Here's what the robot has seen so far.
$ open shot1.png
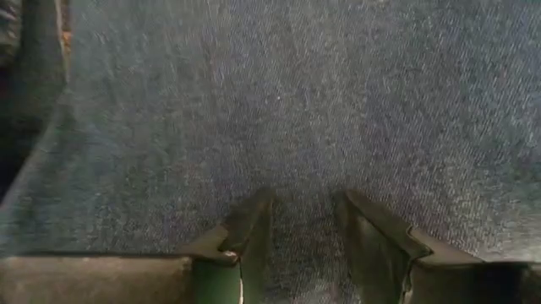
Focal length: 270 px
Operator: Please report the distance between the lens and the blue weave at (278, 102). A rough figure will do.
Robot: 0.12 m
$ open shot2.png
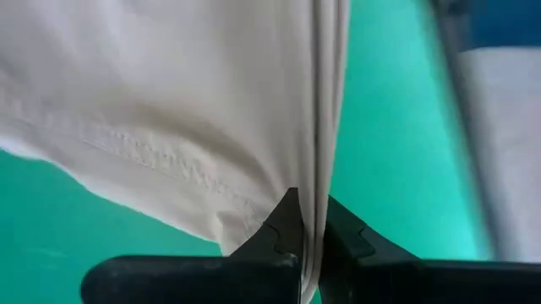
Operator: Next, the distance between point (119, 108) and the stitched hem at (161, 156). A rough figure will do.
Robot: 0.03 m
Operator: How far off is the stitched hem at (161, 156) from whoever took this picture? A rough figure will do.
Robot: 0.15 m
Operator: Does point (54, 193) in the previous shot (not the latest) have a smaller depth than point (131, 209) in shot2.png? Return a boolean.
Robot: true
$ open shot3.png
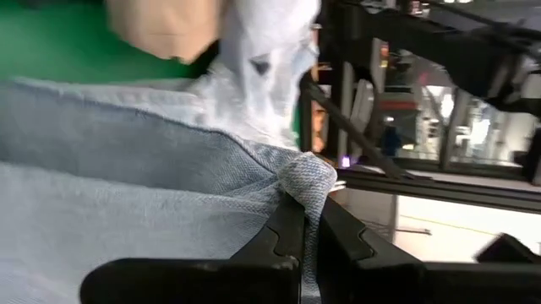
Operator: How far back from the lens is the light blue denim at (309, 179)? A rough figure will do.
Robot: 0.09 m
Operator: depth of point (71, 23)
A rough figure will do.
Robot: 0.17 m
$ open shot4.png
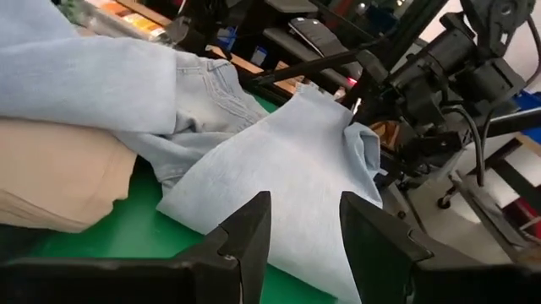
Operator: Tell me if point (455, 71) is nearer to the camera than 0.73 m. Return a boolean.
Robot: true
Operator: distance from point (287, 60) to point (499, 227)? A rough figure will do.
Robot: 2.20 m
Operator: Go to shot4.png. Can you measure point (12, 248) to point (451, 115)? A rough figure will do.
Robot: 0.51 m
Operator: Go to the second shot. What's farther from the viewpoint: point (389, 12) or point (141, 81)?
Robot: point (389, 12)
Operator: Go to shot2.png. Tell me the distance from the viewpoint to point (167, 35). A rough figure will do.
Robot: 0.15 m
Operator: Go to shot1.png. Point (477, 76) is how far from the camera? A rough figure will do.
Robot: 0.11 m
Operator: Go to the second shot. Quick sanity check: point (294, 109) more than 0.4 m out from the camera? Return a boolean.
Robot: false
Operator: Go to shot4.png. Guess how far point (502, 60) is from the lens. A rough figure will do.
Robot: 0.38 m
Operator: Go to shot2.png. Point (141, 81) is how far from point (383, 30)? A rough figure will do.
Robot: 0.15 m
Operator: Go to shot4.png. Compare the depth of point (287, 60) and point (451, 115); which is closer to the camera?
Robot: point (451, 115)
